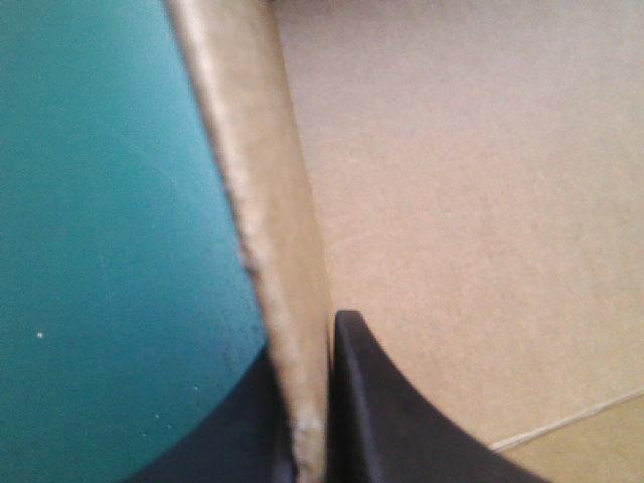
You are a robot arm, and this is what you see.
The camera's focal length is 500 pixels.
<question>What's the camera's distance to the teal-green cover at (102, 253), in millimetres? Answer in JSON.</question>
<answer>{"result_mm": 363}</answer>
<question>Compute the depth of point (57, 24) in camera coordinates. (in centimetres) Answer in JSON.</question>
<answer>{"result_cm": 41.3}</answer>
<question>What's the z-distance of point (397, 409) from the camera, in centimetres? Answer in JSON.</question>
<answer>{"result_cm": 7.6}</answer>
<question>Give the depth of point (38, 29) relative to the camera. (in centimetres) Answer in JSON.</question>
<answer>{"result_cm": 41.3}</answer>
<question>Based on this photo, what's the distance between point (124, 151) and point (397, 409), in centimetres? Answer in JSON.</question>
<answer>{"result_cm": 36.0}</answer>
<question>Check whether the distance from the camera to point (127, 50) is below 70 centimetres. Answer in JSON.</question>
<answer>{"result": true}</answer>
